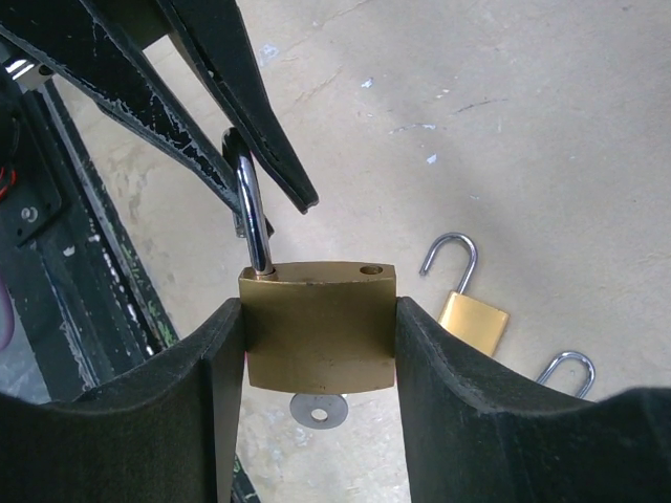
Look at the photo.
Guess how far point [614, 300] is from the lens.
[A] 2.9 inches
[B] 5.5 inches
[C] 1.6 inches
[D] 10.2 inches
[D]

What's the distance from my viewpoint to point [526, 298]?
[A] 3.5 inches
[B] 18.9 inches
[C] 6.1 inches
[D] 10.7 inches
[D]

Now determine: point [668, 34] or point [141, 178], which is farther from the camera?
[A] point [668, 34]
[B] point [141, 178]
[B]

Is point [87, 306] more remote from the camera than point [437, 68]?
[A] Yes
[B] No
[A]

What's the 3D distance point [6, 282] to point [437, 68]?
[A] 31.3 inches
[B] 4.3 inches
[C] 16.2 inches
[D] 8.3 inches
[C]

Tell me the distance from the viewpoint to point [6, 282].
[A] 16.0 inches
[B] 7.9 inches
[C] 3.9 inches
[A]

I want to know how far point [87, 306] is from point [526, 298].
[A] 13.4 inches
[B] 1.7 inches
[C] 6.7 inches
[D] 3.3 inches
[A]

